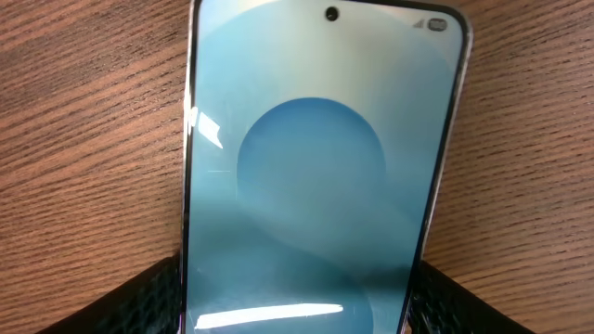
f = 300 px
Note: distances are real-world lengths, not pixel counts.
The segment joining the spot at x=109, y=307 and the spot at x=432, y=44 has a length of 9.1 centimeters.
When the spot at x=109, y=307 and the spot at x=560, y=257 are compared by camera distance, the farther is the spot at x=560, y=257.
A straight line from the spot at x=112, y=65 to the spot at x=238, y=288 would be 7.5 centimeters long.
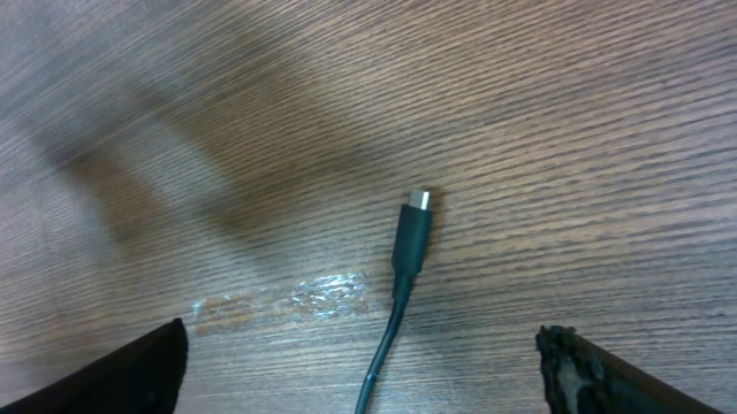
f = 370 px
The segment joining the spot at x=387, y=156 and the spot at x=189, y=284 has a length of 11.5 centimeters.
When the spot at x=141, y=213 and the spot at x=461, y=205 are compared by camera distance, the farther is the spot at x=141, y=213.
A straight line from the spot at x=141, y=213 to the spot at x=511, y=38 would be 18.7 centimeters long.
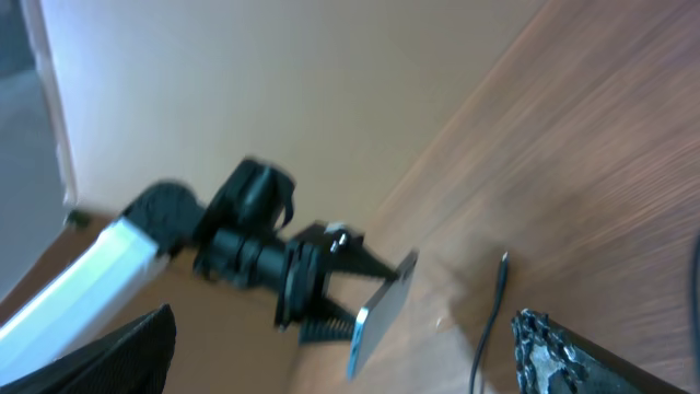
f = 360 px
The segment joining the spot at x=592, y=60 and the spot at x=141, y=57 has a length of 72.3 centimeters.
When the spot at x=453, y=103 and the spot at x=664, y=218 are compared by camera distance, the farther is the spot at x=453, y=103.
A straight line from the spot at x=539, y=350 to the spot at x=50, y=18 would be 89.7 centimeters long.
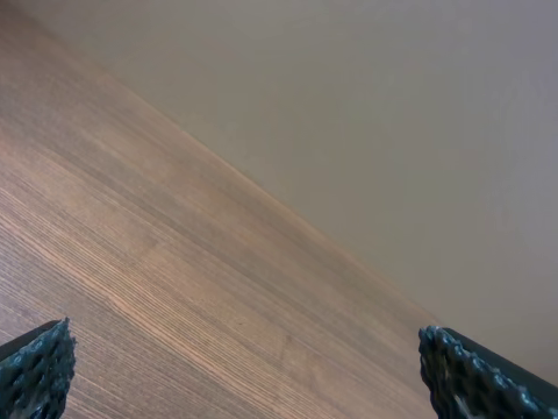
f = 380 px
The segment joining the spot at x=392, y=214 and the spot at x=113, y=96 has a length of 47.1 centimeters.
A straight line from the spot at x=93, y=385 to the spot at x=298, y=57 would be 48.3 centimeters long.
